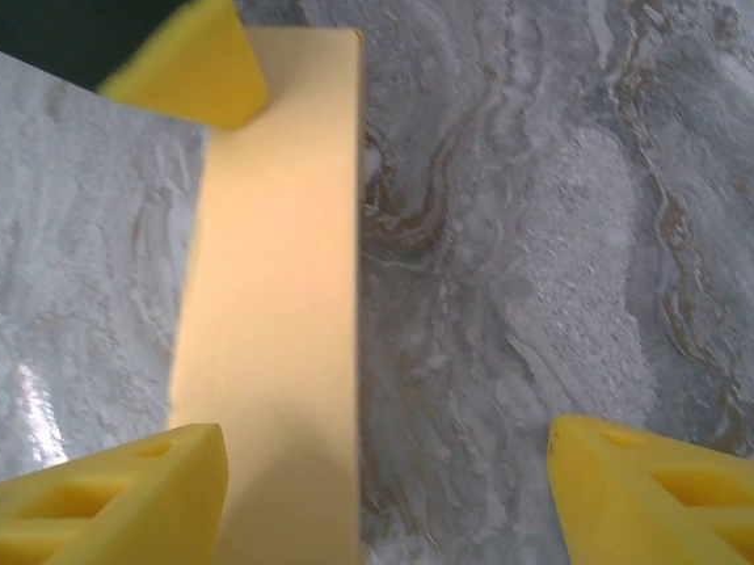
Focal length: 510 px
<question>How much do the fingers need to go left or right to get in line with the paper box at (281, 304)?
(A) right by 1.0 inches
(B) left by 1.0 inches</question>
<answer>B</answer>
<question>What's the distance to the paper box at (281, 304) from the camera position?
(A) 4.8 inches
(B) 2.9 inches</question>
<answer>A</answer>
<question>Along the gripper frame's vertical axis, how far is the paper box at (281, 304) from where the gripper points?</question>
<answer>Up by 0.3 inches</answer>
